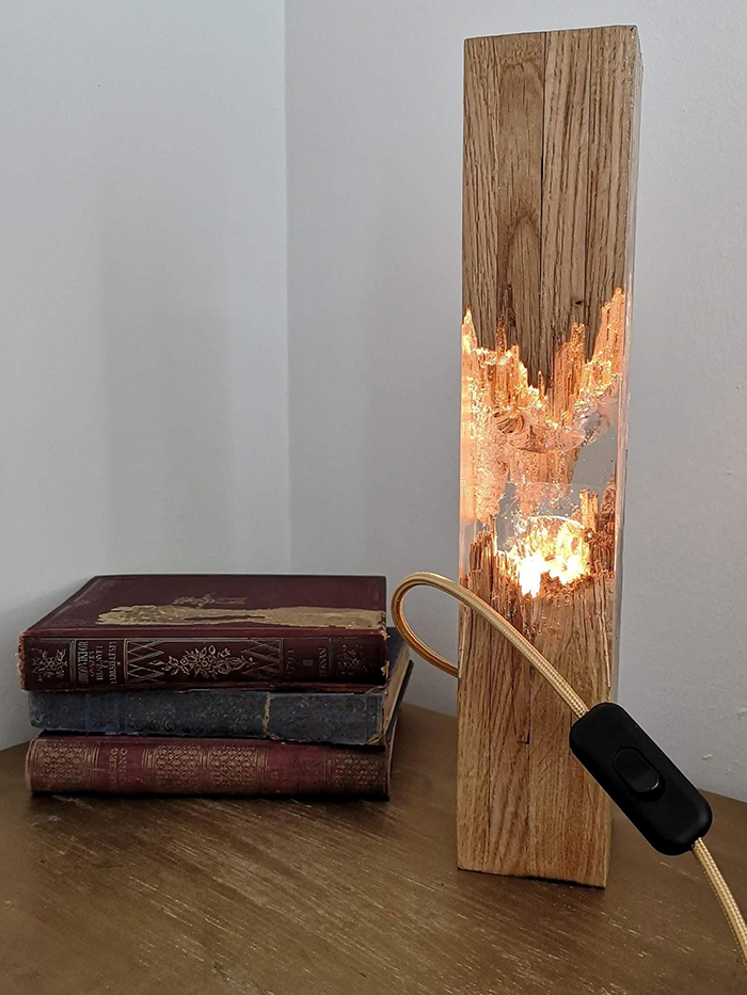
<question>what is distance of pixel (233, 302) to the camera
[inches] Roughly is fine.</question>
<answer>36</answer>
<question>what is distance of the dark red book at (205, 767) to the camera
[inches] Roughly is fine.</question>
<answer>29</answer>
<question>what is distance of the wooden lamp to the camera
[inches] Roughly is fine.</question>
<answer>25</answer>
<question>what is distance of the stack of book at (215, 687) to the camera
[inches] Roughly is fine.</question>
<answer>29</answer>
